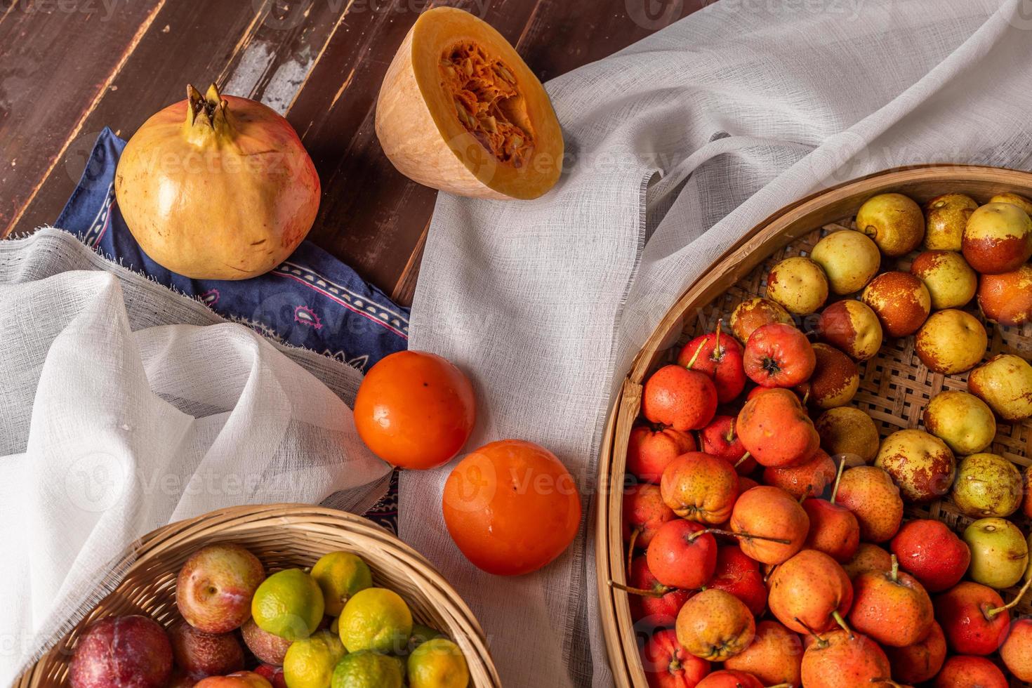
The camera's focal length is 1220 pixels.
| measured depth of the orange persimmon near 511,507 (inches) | 23.7 |
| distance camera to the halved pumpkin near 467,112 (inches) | 26.5 |
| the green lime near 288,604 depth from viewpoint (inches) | 21.3 |
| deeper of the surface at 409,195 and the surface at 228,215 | surface at 409,195 |
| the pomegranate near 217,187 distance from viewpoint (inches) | 24.9 |
